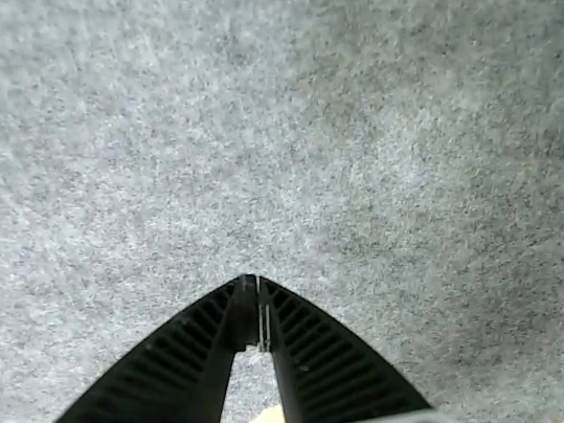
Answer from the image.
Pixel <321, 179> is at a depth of 7 inches.
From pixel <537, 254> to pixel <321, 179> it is 4 inches.
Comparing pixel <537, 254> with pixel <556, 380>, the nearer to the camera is pixel <537, 254>.
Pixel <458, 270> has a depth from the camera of 8 inches.
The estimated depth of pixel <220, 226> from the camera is 7 inches.
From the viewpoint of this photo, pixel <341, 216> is 7 inches away.
